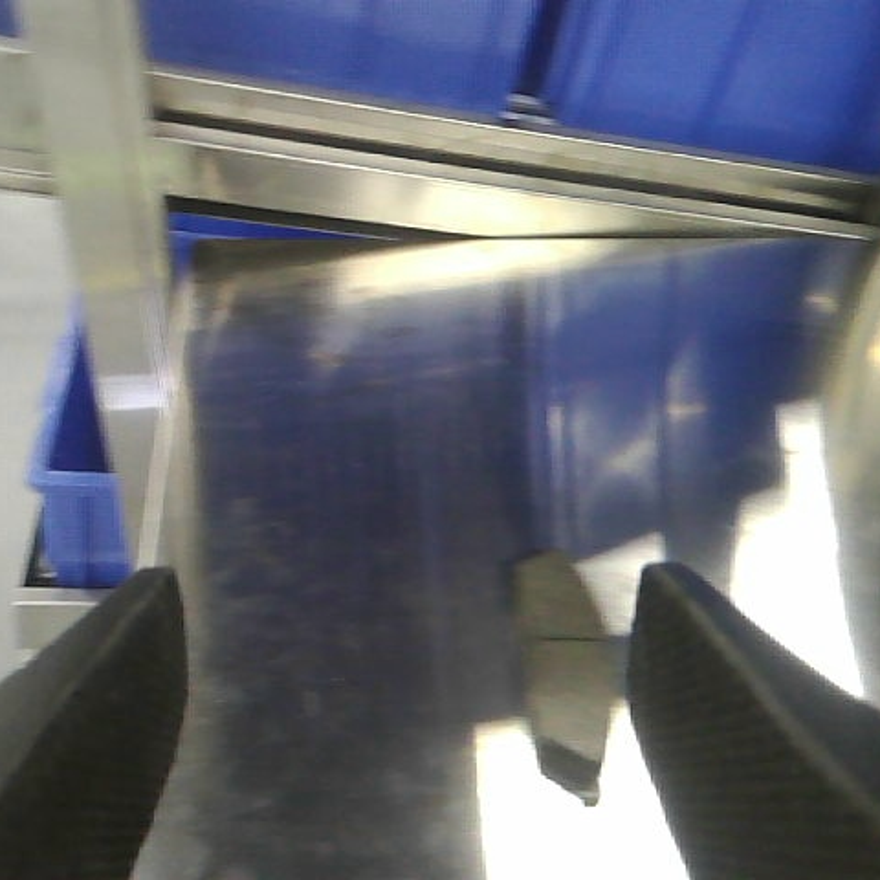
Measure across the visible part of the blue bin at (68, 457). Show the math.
Actual size: about 24.8 cm
Endpoints: (51, 371), (95, 585)
Size in the image = sqrt((95 - 51)^2 + (585 - 371)^2) = 218 px
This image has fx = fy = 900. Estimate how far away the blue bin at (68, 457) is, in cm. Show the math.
Distance = focal length * actual size / size in the image = 900 * 24.8 / 218 = 102.4 cm
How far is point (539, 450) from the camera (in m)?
0.48
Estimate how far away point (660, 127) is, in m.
0.74
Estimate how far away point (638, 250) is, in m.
0.67
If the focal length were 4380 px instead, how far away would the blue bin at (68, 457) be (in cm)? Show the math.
Distance = focal length * actual size / size in the image = 4380 * 24.8 / 218 = 498.3 cm
